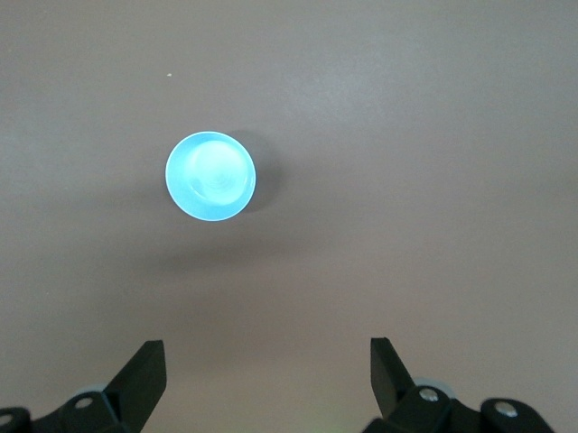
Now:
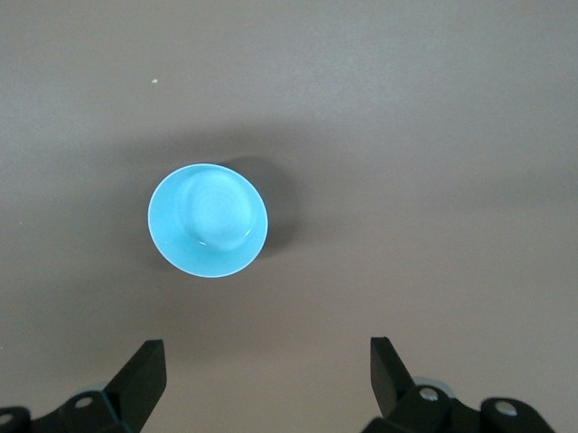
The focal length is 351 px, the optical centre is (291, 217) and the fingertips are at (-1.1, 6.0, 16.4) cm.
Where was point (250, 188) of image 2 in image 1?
[246, 154]
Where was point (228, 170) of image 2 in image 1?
[229, 140]
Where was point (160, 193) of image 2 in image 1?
[175, 154]
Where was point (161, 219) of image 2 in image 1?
[175, 176]
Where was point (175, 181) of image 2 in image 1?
[187, 146]
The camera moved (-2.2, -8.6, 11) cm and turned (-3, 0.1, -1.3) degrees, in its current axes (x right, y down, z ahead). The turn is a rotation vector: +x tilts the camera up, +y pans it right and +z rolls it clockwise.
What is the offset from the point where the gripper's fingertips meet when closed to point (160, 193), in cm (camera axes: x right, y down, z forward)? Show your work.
Match in image 1: (175, 154)
Lens distortion: small
Corrected for the turn = (175, 154) rotated by (3, -0.1, 1.3) degrees = (175, 132)
Parallax in y = 132 - 193 = -61 px
Pixels from centre = 132 - 217 = -85 px
Depth = (focal length · move down - pixels from centre · move ahead) / parallax = (351 · (-8.6) - (-85) · 11) / (-61) = (-3018.6 - (-935)) / (-61) = -2083.6 / (-61) = 34.2 cm
Right of the camera = (x - centre x) · depth / focal length = (160 - 291) · 34.2 / 351 = -12.8 cm
Down from the camera = (y - centre y) · depth / focal length = (193 - 217) · 34.2 / 351 = -2.3 cm
Offset = (right, down, depth) - fingertips = (-12.8, -2.3, 34.2) - (-1.1, 6.0, 16.4) = (-11.7, -8.3, 17.8) cm
Would the fingertips close on that exact spot? no
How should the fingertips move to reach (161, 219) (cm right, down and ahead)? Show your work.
Match in image 1: (175, 176)
Lens distortion: small
Corrected for the turn = (175, 176) rotated by (3, -0.1, 1.3) degrees = (175, 155)
Parallax in y = 155 - 219 = -64 px
Pixels from centre = 155 - 217 = -62 px
Depth = (focal length · move down - pixels from centre · move ahead) / parallax = (351 · (-8.6) - (-62) · 11) / (-64) = (-3018.6 - (-682)) / (-64) = -2336.6 / (-64) = 36.5 cm
Right of the camera = (x - centre x) · depth / focal length = (161 - 291) · 36.5 / 351 = -13.5 cm
Down from the camera = (y - centre y) · depth / focal length = (219 - 217) · 36.5 / 351 = 0.2 cm
Offset = (right, down, depth) - fingertips = (-13.5, 0.2, 36.5) - (-1.1, 6.0, 16.4) = (-12.4, -5.8, 20.1) cm
Would the fingertips close on that exact spot? no
